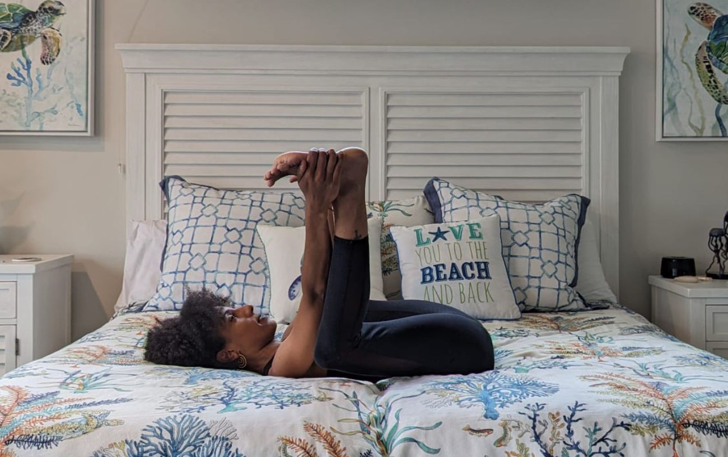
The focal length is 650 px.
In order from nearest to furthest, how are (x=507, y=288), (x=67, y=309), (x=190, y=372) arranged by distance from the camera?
(x=190, y=372), (x=507, y=288), (x=67, y=309)

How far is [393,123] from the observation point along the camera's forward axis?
2777 mm

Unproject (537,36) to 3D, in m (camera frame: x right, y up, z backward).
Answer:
(0.75, 0.84, -2.82)

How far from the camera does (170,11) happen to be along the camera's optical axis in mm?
2787

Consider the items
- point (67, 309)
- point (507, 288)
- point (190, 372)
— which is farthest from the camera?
point (67, 309)

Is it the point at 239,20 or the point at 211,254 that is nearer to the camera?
the point at 211,254

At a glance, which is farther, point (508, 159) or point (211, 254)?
point (508, 159)

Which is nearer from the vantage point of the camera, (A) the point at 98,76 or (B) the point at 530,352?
(B) the point at 530,352

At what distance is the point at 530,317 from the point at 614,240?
82 cm

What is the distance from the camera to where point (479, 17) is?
281cm

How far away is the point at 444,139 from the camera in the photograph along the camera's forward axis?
2785 millimetres

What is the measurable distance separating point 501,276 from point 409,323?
843mm

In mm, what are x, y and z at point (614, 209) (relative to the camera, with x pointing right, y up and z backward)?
(1076, 82, -2777)

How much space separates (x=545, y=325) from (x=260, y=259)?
0.99 m

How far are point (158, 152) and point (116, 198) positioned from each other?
28 cm

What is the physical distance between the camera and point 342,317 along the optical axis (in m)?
1.35

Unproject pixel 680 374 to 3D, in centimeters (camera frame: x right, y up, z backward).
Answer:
(69, -32, -141)

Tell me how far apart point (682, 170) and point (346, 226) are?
2.07 m

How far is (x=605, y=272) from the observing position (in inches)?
109

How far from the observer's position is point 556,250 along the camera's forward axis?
2328mm

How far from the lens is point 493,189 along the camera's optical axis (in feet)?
9.16

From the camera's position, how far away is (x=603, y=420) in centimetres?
115

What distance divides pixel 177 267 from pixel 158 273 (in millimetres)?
257
